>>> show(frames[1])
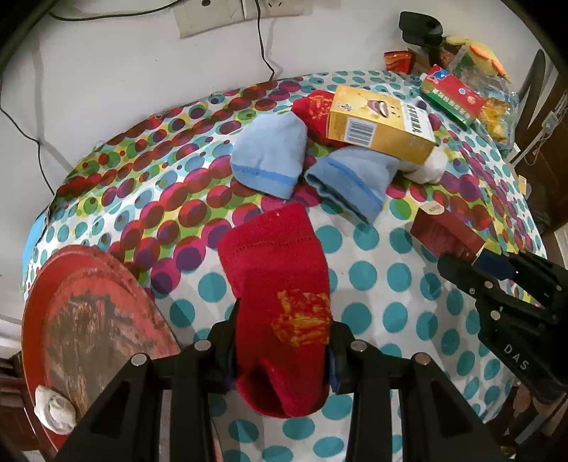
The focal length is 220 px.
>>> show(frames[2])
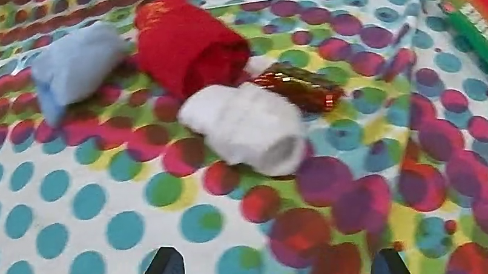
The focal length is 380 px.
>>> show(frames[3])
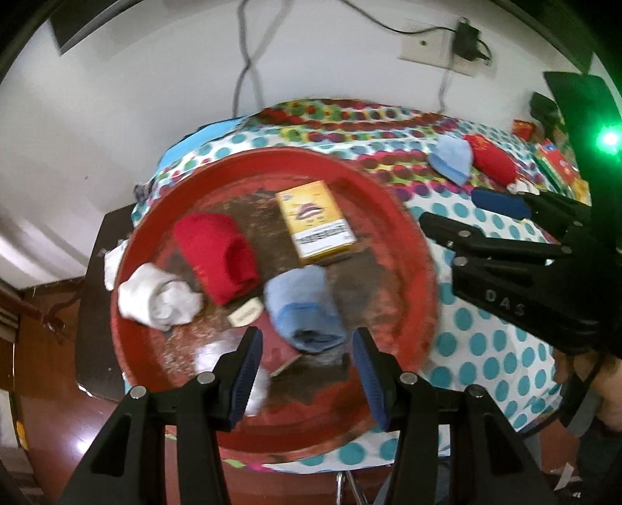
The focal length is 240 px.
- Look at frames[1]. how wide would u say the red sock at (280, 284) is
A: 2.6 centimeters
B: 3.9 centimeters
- B
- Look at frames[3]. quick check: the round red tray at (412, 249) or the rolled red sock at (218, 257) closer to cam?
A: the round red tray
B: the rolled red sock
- B
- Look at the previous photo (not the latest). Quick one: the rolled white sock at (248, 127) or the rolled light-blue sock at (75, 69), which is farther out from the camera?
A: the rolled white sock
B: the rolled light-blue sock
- B
